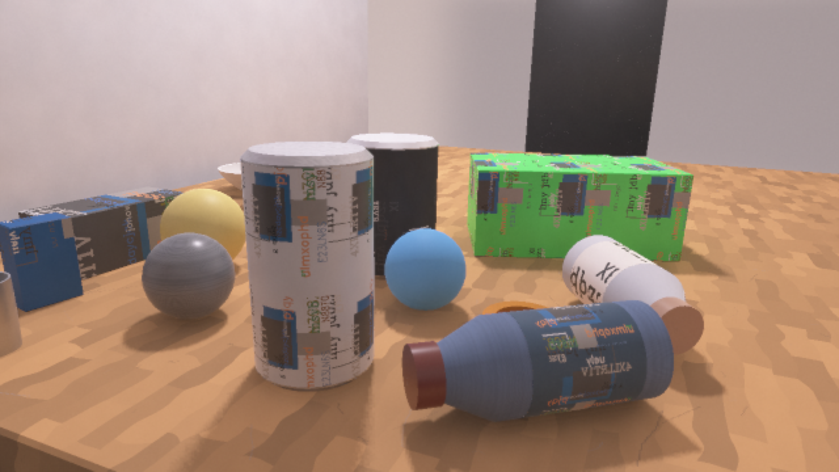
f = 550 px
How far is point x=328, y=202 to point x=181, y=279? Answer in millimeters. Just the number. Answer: 136
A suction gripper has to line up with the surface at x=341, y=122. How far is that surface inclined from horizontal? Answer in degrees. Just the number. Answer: 90
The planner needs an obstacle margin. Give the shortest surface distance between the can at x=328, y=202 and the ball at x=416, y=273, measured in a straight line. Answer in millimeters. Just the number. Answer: 42
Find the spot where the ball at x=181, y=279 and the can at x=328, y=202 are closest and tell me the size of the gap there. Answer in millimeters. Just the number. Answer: 50
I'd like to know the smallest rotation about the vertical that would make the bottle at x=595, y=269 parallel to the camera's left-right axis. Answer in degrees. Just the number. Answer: 81
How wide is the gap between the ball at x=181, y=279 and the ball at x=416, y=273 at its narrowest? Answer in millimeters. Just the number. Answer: 101
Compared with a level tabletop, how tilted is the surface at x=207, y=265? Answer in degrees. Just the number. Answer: 62
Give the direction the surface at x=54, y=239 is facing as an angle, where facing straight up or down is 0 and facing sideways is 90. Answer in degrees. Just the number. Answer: 90
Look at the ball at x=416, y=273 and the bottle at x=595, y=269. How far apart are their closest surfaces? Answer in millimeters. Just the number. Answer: 74
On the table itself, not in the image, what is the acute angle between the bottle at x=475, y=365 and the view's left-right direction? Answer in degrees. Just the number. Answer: 15
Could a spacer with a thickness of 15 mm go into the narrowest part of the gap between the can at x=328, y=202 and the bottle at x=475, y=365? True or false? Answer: true
